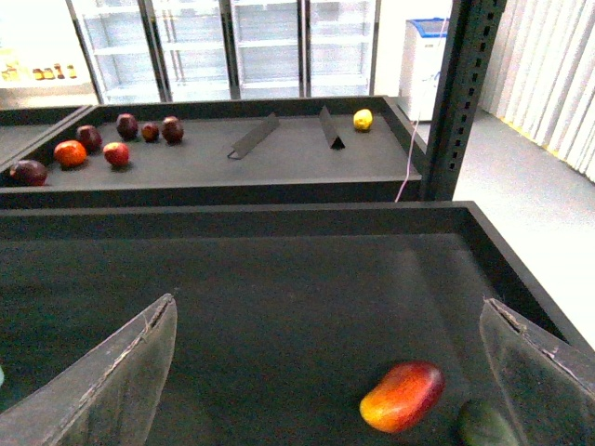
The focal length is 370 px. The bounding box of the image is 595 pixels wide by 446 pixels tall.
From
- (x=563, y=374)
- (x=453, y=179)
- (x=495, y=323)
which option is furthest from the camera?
(x=453, y=179)

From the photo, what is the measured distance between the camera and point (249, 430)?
0.466m

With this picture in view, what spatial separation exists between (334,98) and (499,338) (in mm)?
1535

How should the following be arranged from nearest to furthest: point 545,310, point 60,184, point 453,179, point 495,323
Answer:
point 495,323 → point 545,310 → point 453,179 → point 60,184

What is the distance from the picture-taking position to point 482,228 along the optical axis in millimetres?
719

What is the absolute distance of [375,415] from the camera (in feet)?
1.469

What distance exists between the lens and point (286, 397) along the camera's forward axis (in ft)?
1.642

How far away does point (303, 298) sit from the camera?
0.663 m

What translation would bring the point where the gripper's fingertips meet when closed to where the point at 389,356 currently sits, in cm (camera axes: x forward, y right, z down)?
(44.6, 12.7, 16.8)

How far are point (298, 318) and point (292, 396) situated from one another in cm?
14.7

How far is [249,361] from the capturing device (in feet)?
1.815

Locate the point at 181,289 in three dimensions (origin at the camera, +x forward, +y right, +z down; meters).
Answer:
(0.691, -0.217, 0.116)

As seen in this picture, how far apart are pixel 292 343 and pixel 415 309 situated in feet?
0.729

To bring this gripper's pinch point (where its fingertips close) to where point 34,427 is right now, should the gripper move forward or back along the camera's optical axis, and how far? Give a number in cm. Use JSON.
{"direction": "back", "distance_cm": 4.3}

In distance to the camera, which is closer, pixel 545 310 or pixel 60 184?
pixel 545 310

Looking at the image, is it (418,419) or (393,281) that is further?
(393,281)

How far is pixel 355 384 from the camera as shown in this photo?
0.507 m

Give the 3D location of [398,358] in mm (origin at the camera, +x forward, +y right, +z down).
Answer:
(542, 148, 192)

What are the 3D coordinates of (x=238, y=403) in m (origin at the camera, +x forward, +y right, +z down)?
(0.497, -0.080, 0.238)

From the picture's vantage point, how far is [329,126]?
133.3cm

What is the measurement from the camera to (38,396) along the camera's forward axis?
0.062m

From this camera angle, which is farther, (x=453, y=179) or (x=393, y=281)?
(x=453, y=179)

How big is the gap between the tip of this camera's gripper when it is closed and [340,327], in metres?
0.527

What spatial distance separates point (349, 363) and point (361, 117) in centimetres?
102.7

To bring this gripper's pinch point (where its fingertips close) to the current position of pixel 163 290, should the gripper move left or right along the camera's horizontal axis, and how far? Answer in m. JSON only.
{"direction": "left", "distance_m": 0.259}

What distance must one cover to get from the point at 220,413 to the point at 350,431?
0.170 m

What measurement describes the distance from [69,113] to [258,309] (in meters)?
1.387
